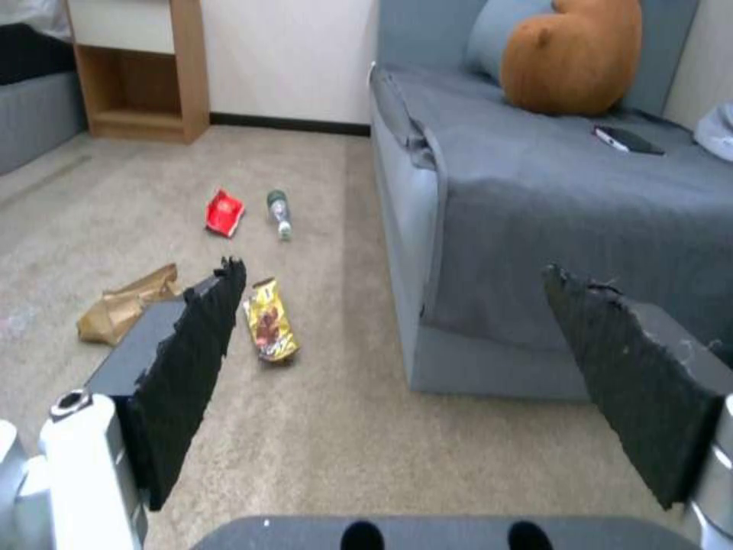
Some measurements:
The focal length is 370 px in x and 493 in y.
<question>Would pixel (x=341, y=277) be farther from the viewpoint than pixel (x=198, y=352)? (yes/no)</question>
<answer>yes</answer>
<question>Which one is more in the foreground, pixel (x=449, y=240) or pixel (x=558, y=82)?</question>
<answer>pixel (x=449, y=240)</answer>
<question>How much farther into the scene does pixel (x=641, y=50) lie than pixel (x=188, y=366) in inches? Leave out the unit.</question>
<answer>35.2</answer>
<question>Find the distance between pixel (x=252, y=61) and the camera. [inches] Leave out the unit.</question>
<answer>70.8</answer>
